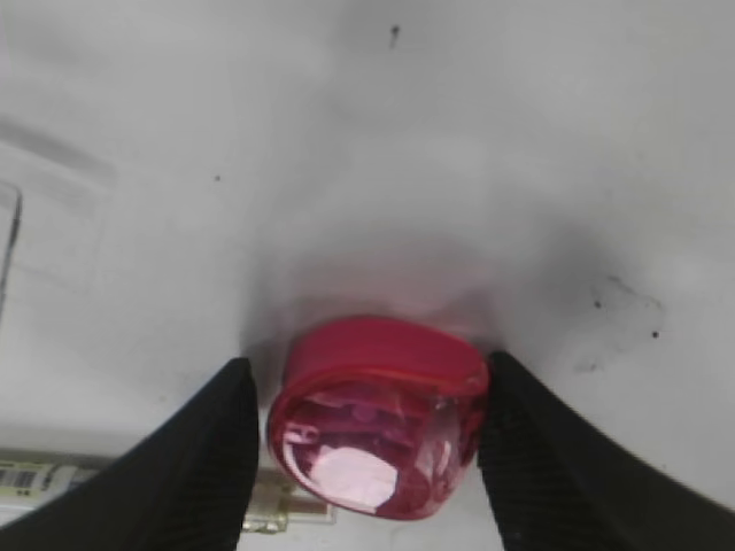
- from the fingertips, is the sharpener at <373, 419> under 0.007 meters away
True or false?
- False
